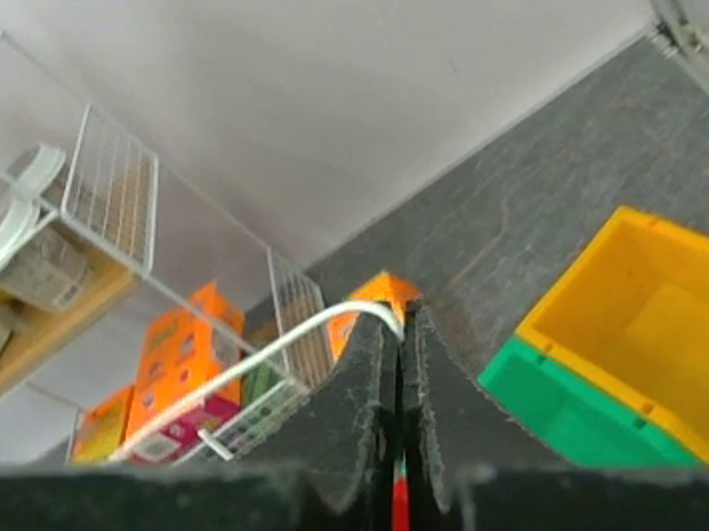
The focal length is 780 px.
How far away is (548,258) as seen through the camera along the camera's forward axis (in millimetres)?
672

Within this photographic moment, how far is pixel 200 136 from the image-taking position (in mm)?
841

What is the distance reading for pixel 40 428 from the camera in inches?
42.68

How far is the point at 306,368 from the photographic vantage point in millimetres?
721

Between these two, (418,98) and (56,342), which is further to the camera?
(418,98)

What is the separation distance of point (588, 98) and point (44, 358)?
0.549 metres

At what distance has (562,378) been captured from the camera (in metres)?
0.489

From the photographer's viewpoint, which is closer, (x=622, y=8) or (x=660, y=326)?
(x=660, y=326)

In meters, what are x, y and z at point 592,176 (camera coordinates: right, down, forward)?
(0.217, -0.081, 0.696)

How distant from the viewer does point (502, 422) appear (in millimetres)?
91

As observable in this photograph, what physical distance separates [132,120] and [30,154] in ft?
0.592

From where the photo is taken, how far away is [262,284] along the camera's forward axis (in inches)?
38.40

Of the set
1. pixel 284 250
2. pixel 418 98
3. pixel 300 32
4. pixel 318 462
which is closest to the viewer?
pixel 318 462

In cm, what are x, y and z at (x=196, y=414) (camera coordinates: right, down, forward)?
(-13.4, 12.6, 68.3)

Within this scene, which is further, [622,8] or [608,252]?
[622,8]

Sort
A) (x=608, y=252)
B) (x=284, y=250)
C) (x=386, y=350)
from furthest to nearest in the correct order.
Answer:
1. (x=284, y=250)
2. (x=608, y=252)
3. (x=386, y=350)

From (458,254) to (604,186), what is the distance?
0.155m

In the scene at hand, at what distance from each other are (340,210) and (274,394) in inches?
11.85

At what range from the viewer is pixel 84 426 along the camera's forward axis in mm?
812

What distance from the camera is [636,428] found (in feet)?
1.420

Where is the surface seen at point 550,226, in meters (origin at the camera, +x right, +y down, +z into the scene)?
(0.176, -0.035, 0.693)

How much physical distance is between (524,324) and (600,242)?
0.255 feet

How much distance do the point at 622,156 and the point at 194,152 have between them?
44.6cm
